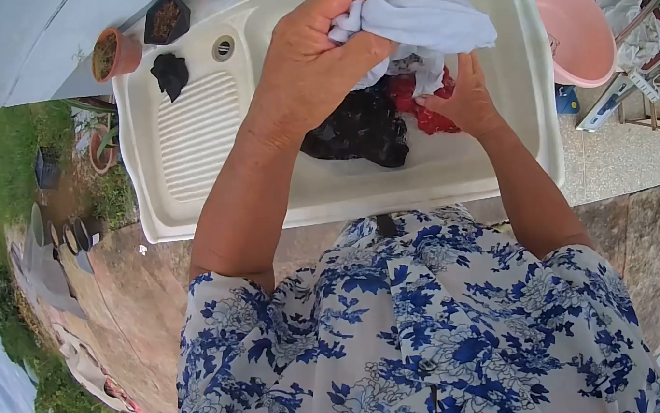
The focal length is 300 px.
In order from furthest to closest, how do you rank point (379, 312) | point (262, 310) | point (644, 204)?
point (644, 204) → point (262, 310) → point (379, 312)

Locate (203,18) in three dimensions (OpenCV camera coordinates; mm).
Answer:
(-305, -412, 535)

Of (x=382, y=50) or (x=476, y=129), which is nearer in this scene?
(x=382, y=50)

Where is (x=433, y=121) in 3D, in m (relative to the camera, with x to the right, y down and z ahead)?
(0.230, -0.189, 0.620)

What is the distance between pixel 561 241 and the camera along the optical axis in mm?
287

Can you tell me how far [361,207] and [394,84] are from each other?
290mm

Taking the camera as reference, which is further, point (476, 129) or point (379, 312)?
point (476, 129)

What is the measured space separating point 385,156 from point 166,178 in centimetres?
58.7

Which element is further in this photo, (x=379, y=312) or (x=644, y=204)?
(x=644, y=204)

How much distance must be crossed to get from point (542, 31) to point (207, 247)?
1.977 feet

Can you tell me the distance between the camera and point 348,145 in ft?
2.067

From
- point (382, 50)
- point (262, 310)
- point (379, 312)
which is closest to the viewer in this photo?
point (382, 50)

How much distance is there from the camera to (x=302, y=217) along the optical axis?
0.589m

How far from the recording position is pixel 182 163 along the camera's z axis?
0.711 meters

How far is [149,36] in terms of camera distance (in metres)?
0.502

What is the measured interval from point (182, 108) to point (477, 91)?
68.3 centimetres

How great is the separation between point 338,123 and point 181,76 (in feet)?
1.426

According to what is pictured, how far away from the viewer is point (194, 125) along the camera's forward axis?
0.679 meters

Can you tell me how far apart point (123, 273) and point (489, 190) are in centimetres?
290.4

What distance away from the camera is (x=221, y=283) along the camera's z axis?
0.843 feet

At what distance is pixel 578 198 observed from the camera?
1.110 meters

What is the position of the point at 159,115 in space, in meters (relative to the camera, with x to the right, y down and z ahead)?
(-0.484, -0.239, 0.704)

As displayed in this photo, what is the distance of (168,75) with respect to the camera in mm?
656
